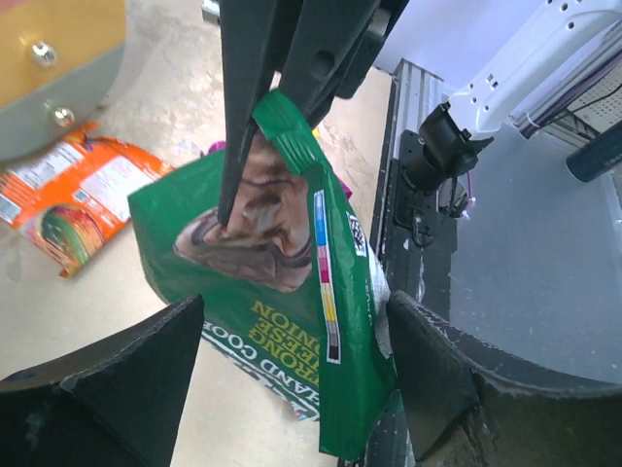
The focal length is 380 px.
Quick one: lateral offset from the jaws to the orange packet at pixel (63, 198) in centimetres?
=> 25.0 to the left
Quick one: lateral offset from the jaws to the green packet at pixel (282, 276) in centimetres?
=> 0.7 to the left
Is the orange packet at pixel (63, 198) beyond where the jaws end up after a 10 cm advance along their pointing direction? Return a boolean.
=> True
